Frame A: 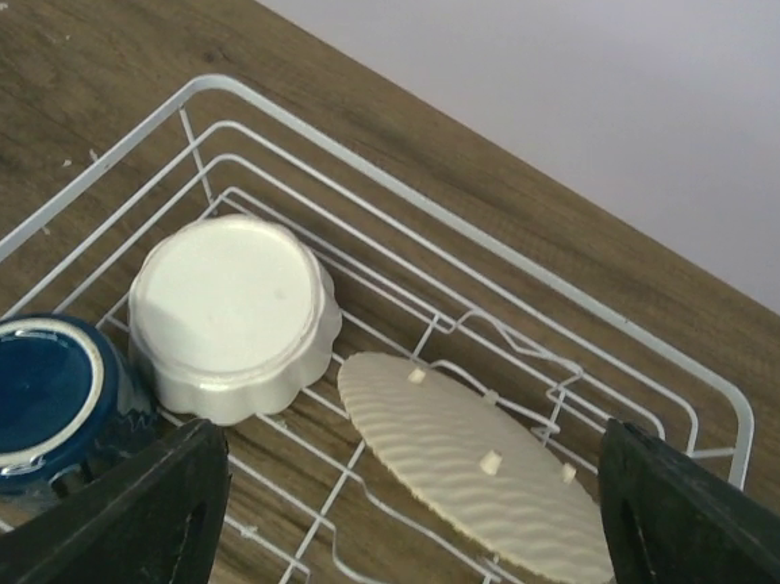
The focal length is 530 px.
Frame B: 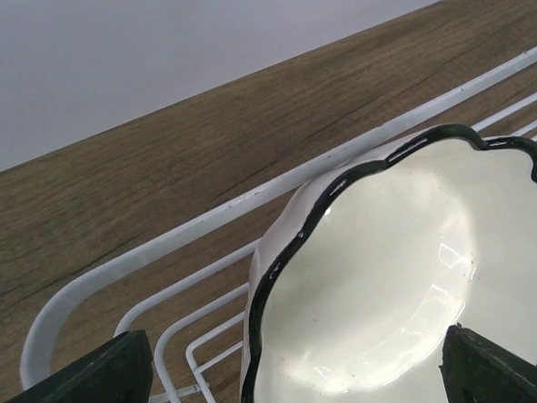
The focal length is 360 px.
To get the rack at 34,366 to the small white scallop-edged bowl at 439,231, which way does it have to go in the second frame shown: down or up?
up
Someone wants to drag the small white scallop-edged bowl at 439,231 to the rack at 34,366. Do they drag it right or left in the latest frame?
left
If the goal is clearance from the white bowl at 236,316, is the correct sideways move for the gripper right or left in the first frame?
right
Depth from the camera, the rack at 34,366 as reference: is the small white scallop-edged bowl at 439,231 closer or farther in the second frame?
farther
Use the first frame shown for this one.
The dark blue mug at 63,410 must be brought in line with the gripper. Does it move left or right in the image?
right
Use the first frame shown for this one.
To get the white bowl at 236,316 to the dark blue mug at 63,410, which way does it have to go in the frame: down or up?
down
